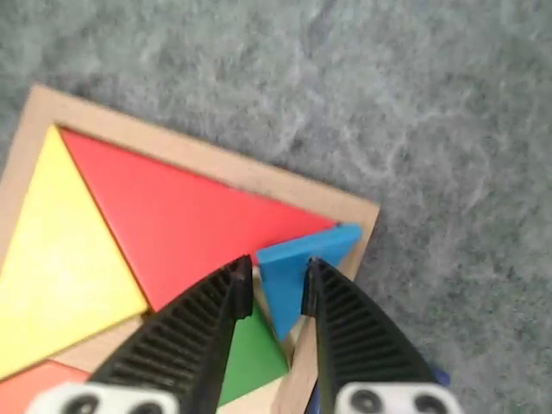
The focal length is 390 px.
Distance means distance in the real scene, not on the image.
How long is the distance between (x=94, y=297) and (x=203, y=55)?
92 mm

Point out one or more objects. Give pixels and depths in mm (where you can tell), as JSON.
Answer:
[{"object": "tray", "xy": [216, 166], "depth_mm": 133}, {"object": "yellow triangle", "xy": [59, 258], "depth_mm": 132}, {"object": "red triangle", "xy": [189, 223], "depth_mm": 133}, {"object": "blue triangle", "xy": [315, 245]}]

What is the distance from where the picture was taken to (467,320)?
14.9 centimetres

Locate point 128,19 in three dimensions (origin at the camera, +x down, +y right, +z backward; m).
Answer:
(-0.065, -0.051, -0.140)

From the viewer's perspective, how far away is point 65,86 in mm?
140

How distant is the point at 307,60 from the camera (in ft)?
0.464

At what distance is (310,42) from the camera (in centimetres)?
14.1

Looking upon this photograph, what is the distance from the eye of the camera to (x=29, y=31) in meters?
0.139

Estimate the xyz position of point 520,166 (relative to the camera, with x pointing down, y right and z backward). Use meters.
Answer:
(-0.014, 0.091, -0.145)

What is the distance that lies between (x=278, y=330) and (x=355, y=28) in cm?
11.1

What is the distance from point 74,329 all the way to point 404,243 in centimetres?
12.0

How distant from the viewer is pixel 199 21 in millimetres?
140

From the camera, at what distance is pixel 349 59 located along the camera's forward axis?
14.2 centimetres

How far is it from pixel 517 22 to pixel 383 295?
0.364 ft

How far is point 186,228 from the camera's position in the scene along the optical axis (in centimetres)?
13.3
